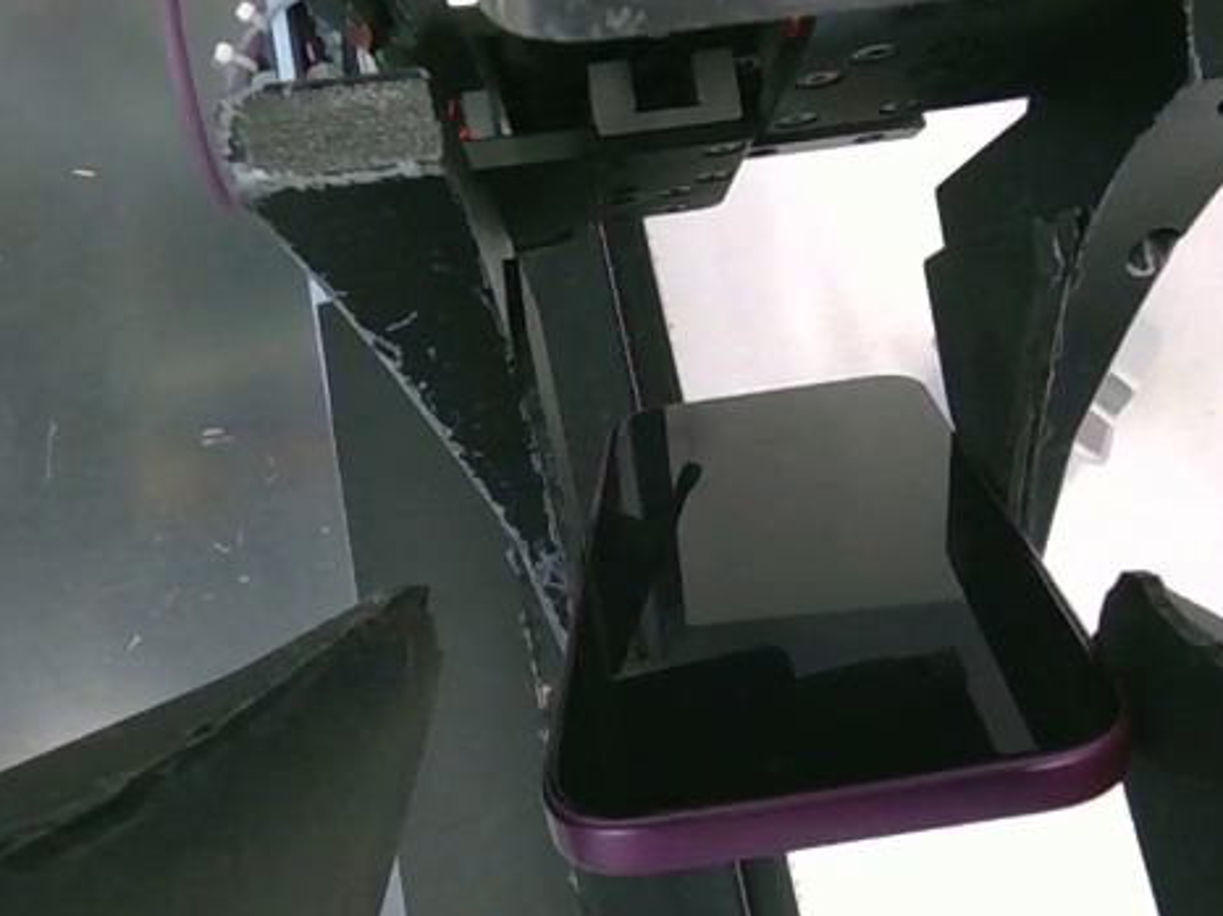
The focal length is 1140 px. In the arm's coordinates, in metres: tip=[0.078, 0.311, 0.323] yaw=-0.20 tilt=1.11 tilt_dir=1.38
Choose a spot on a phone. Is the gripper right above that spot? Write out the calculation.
Phone: at (841, 686)
Spot straight below the gripper: (767, 608)
Gap right in the image ≈ 0.009 m
Gap up in the image ≈ -0.011 m
Image right, in the arm's axes = (cos(yaw), sin(yaw)) = (cos(-0.20), sin(-0.20)) = (0.980, -0.199)
Image up, in the arm's axes = (-sin(yaw), cos(yaw)) = (0.199, 0.980)
Move = gap right × image right + gap up × image up = 0.009 × (0.980, -0.199) + (-0.011) × (0.199, 0.980) = (0.007, -0.013) m
Target = tip + move = (0.078, 0.311) + (0.007, -0.013) = (0.085, 0.298) m
Length of the move = √(0.007² + (-0.013)²) = 0.015 m
Lined up (within 0.02 m)? 0.015 < 0.02, so yes
